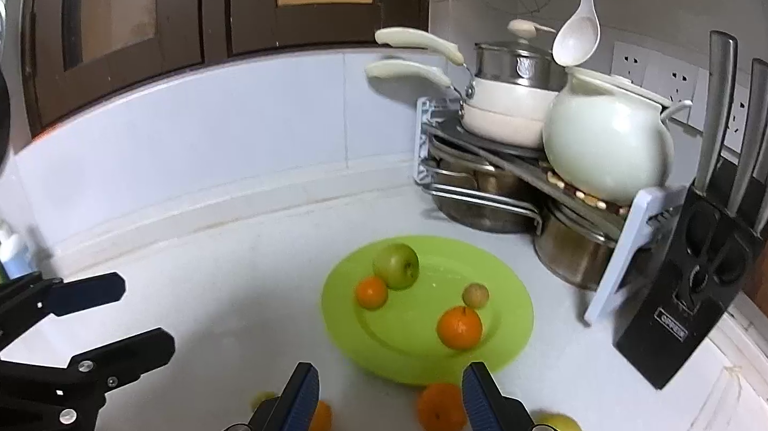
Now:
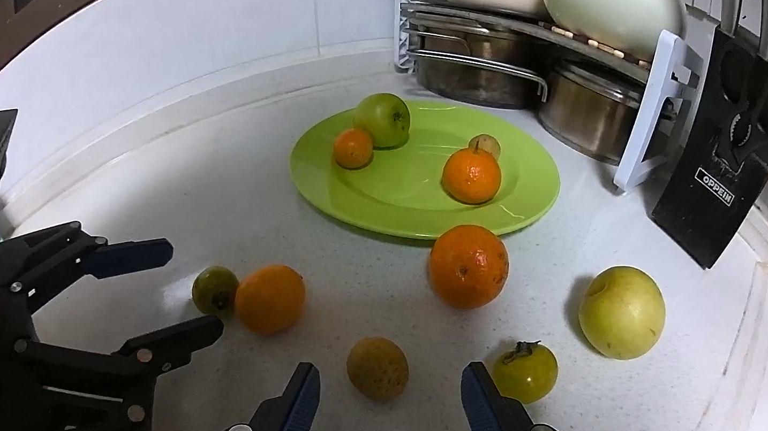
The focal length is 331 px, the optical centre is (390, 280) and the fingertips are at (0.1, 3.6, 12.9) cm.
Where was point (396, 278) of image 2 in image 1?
[393, 414]
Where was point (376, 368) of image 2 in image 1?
out of view
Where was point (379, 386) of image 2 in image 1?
out of view
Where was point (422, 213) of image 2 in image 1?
[419, 358]
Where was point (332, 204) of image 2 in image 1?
[351, 346]
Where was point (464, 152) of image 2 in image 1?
[455, 310]
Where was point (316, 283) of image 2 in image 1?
[337, 409]
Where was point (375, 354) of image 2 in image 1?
out of view
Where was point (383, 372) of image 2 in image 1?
out of view
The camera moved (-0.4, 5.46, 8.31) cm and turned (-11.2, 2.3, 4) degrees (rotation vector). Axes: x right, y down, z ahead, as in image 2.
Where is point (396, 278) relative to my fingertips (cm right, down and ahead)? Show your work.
Match in image 1: (393, 414)
Lens distortion: too large to triangulate
Estimated depth ≈ 19.1 cm
Right of the camera = (x - centre x) * depth / focal length = (396 - 390) * 19.1 / 331 = 0.3 cm
Down from the camera = (y - centre y) * depth / focal length = (278 - 280) * 19.1 / 331 = -0.1 cm
Offset = (right, down, depth) - fingertips = (0.3, -0.1, 19.1) - (0.1, 3.6, 12.9) = (0.2, -3.7, 6.2) cm
Between the fingers? no
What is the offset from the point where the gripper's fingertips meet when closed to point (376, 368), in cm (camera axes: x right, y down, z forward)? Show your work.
Match in image 1: out of view, so can't triangulate
Estimated depth ≈ 13.3 cm
Right of the camera ≈ -0.6 cm
Down from the camera ≈ 3.7 cm
Offset = (right, down, depth) - fingertips = (-0.6, 3.7, 13.3) - (0.1, 3.6, 12.9) = (-0.7, 0.1, 0.4) cm
Between the fingers? yes
